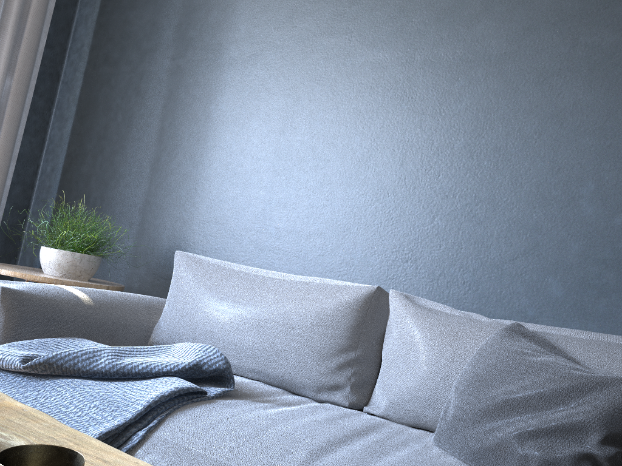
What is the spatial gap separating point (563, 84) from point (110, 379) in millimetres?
1673

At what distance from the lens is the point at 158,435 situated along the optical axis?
1.20 metres

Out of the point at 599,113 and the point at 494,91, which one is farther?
the point at 494,91

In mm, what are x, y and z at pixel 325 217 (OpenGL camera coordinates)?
(57, 96, -2136)

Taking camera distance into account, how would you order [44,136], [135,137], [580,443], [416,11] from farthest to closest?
[44,136] > [135,137] > [416,11] > [580,443]

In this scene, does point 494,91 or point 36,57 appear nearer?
point 494,91

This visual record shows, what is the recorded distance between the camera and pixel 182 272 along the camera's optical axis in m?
1.97

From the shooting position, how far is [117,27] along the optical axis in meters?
2.94

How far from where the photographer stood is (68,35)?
3.11 meters

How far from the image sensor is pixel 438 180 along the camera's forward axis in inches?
76.4

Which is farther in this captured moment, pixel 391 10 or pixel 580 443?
pixel 391 10

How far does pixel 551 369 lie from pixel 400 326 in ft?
1.67

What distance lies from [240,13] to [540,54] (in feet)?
4.53

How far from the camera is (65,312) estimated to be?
5.69 feet

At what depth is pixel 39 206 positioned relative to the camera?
3004 millimetres

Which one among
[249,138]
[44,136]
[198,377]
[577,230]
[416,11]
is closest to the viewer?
[198,377]

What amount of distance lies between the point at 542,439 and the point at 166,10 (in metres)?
2.64

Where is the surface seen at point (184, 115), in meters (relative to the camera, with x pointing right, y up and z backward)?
(-0.61, 0.61, -2.59)

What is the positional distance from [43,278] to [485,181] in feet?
5.38

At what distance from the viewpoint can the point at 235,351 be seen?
1743 mm

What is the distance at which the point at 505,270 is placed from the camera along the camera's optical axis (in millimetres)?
1781

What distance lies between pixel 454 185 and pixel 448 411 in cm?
89

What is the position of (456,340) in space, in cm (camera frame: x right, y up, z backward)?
(39, -27, -145)
